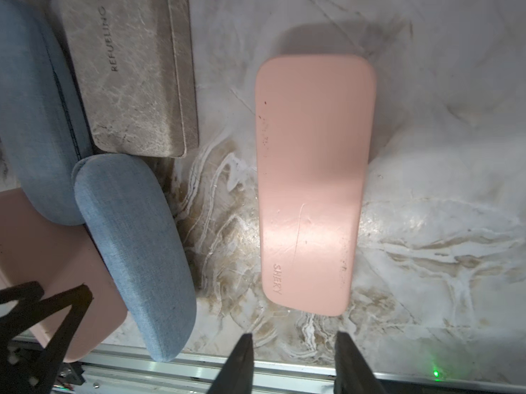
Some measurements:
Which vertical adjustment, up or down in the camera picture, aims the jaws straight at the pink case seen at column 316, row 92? Up.
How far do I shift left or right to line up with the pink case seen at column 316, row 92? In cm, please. Right: 1.0cm.
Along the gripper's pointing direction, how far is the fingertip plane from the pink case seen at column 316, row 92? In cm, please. 8.0cm.
